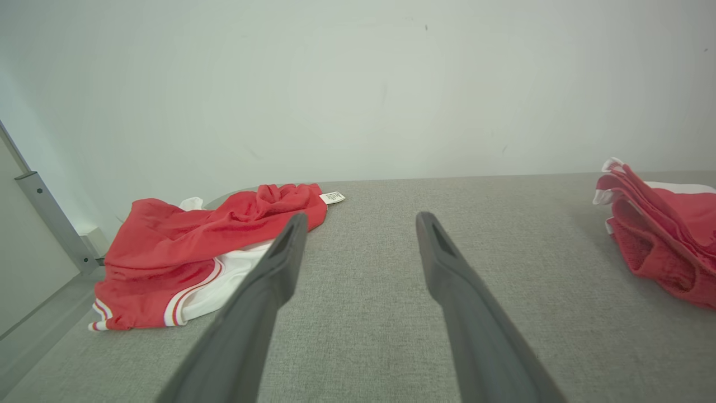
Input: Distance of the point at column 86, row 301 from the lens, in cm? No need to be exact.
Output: About 77 cm.
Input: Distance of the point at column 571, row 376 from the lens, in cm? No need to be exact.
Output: About 18 cm.
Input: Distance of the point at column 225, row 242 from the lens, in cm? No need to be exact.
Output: About 28 cm.
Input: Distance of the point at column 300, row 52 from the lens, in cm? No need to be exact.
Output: About 55 cm.
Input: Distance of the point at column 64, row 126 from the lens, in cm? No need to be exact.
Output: About 66 cm.
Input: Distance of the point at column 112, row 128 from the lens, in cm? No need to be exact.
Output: About 65 cm.
